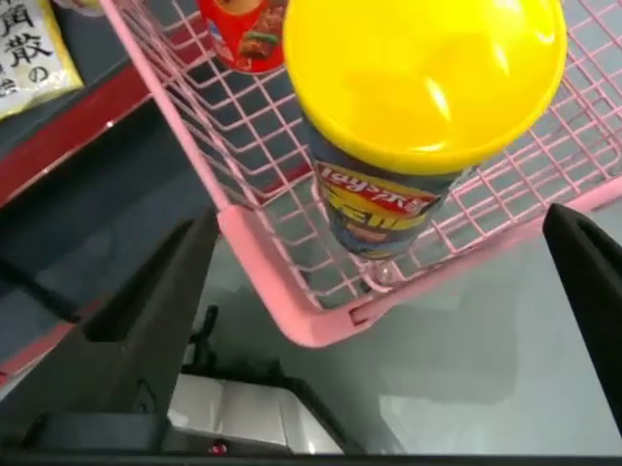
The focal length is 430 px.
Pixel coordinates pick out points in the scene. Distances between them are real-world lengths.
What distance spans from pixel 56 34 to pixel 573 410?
105.1 centimetres

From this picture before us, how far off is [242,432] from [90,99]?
18.33 inches

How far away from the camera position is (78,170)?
91.9 cm

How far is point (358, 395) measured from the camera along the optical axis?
2.970ft

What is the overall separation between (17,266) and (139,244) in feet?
0.910

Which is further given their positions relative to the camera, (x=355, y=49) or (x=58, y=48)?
(x=58, y=48)

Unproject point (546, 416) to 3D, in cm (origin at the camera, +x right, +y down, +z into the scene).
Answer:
(48.2, 37.8, 84.0)

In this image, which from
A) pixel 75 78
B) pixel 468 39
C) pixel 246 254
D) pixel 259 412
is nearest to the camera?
pixel 468 39

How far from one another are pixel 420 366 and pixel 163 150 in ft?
2.304

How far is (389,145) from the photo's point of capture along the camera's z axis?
0.310 feet

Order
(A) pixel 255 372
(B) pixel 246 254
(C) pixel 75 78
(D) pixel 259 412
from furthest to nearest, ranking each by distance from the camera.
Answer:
(A) pixel 255 372
(D) pixel 259 412
(C) pixel 75 78
(B) pixel 246 254

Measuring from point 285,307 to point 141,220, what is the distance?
0.780m

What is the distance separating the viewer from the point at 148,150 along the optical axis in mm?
894

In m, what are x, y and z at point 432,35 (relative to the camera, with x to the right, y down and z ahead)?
(0.026, -0.042, 0.090)

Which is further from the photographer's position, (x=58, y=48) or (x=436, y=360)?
(x=436, y=360)

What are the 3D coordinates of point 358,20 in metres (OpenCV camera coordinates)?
(0.010, -0.046, 0.092)

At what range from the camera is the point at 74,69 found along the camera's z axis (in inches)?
18.97

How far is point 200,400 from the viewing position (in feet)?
2.180

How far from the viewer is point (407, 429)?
89.2 centimetres

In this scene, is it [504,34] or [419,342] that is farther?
[419,342]

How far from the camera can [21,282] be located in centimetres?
94.5

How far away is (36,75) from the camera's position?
0.479m

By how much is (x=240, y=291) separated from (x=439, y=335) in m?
0.434
